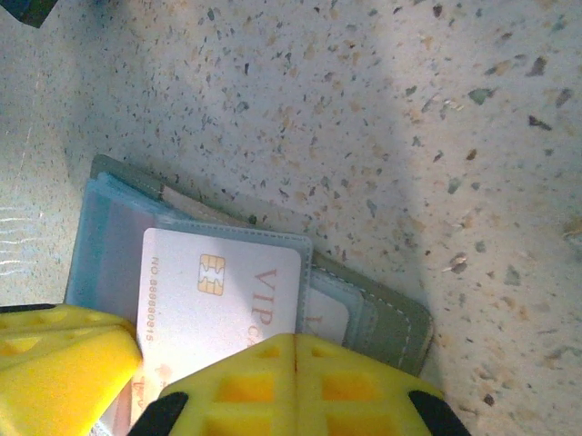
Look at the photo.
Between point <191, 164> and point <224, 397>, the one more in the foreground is point <224, 397>.
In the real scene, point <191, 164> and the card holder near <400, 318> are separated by 94mm, point to point.
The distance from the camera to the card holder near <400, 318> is 80mm.
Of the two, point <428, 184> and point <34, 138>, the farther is point <34, 138>.
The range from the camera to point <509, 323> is 68mm.
